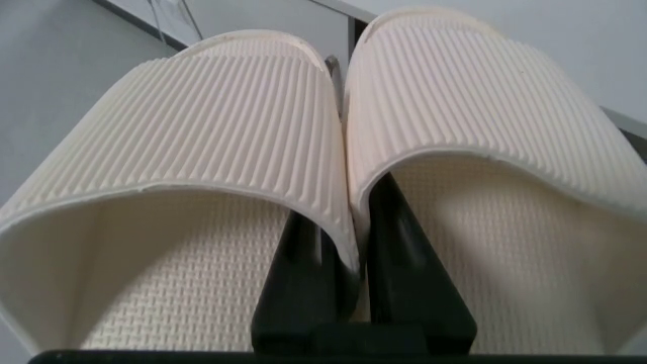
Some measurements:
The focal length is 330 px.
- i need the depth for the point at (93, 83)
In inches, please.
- Around 57.5 in.
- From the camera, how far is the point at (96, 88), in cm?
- 145.1 cm.
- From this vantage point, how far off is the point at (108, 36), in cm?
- Its depth is about 155.7 cm.
